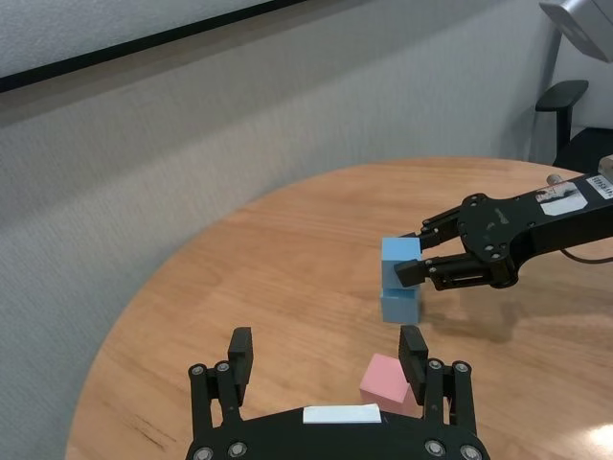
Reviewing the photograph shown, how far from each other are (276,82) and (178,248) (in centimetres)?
27.8

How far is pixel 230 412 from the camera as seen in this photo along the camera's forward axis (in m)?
0.125

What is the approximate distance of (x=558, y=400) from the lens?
0.241 metres

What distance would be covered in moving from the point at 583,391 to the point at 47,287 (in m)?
0.510

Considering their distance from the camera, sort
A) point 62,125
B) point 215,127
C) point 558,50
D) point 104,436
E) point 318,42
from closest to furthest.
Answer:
1. point 104,436
2. point 62,125
3. point 215,127
4. point 318,42
5. point 558,50

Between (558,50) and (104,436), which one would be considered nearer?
(104,436)

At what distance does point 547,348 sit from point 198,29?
470 mm

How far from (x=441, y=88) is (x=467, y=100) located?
0.456 feet

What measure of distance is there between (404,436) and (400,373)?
159 mm

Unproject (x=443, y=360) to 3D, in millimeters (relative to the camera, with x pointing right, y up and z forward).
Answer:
(107, -96, 283)

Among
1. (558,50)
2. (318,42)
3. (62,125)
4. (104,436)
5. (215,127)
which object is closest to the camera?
(104,436)

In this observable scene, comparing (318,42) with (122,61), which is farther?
(318,42)

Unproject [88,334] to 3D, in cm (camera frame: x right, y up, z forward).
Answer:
(-27.0, -12.8, 47.2)

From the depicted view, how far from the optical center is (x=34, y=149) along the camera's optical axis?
1.256 ft

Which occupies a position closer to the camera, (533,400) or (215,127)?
(533,400)

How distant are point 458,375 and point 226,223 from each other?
441 millimetres

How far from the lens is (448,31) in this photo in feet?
2.608

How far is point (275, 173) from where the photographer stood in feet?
1.965

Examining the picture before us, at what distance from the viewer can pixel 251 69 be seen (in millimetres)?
518

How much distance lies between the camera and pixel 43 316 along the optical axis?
43.2cm

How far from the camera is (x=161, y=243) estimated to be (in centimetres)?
50.4

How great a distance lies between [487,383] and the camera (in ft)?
0.855

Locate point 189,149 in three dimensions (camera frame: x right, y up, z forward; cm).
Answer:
(-14.8, 11.1, 49.2)
